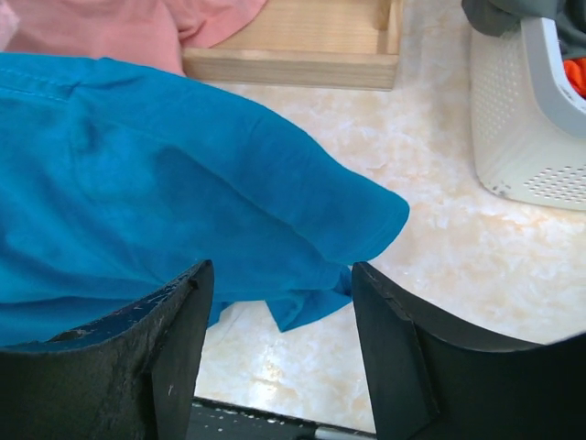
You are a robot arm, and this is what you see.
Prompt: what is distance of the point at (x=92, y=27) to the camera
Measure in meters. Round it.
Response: 0.48

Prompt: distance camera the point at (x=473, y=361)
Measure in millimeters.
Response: 57

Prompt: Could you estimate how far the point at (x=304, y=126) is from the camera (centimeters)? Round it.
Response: 49

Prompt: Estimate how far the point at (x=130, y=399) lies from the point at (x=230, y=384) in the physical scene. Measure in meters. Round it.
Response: 0.37

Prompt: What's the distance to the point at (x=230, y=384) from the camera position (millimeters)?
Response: 412

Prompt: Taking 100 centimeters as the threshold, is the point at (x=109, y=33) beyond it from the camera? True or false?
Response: False

